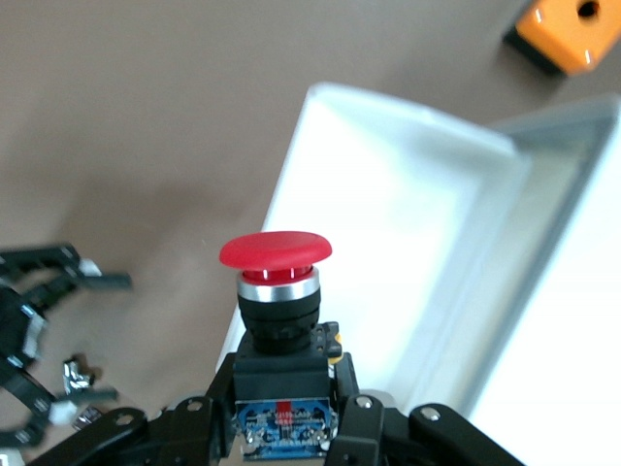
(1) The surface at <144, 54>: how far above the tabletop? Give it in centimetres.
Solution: 0.0cm
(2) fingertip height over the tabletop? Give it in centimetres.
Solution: 30.6cm
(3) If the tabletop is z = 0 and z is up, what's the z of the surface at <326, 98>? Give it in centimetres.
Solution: 14.0cm
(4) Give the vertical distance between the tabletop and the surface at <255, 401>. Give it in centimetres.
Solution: 34.2cm
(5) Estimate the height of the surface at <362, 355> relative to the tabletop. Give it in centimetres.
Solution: 9.4cm
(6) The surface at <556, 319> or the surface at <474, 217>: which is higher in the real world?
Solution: The surface at <556, 319>
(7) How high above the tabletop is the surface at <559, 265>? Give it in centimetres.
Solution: 23.8cm
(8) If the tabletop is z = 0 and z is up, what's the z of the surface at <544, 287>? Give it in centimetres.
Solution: 23.8cm
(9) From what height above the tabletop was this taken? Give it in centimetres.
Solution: 45.3cm
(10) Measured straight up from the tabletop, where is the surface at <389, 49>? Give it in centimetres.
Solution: 0.0cm
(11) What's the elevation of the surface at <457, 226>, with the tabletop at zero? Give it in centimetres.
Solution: 10.4cm
